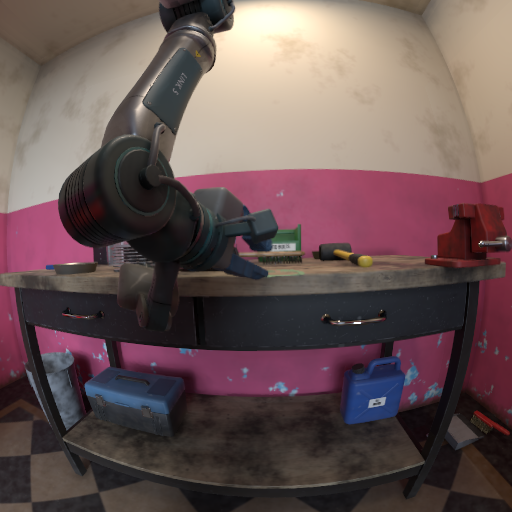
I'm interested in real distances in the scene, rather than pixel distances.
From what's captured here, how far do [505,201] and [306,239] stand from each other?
3.690 ft

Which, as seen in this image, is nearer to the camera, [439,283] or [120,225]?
[120,225]

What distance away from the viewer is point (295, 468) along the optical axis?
59.1 centimetres

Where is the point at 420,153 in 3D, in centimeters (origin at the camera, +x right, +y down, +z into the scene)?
(84.6, -52.7, 101.8)

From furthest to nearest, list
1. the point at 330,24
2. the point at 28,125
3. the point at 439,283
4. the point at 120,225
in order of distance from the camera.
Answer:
the point at 28,125 > the point at 330,24 > the point at 439,283 > the point at 120,225

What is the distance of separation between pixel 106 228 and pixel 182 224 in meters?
0.065

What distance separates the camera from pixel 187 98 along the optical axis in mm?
219

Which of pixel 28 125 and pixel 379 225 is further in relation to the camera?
pixel 28 125

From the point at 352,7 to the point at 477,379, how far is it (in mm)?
2516

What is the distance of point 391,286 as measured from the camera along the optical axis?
1.393 feet

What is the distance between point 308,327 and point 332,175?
2.620 feet

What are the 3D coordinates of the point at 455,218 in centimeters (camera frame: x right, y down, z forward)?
(40.0, -7.5, 38.7)

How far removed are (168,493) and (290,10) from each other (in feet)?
8.504

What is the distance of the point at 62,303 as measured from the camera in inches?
21.25

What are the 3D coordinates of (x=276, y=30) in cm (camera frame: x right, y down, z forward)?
(12.0, -132.4, 104.4)

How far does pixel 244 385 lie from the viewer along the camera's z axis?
1.120m

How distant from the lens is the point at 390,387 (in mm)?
759

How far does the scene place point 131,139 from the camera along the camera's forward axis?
0.465ft

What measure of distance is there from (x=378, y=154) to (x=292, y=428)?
1.266m

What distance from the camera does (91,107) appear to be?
3.736ft

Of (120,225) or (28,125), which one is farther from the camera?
(28,125)

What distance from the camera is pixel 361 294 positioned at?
48.4 centimetres

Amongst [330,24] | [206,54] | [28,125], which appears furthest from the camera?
[28,125]
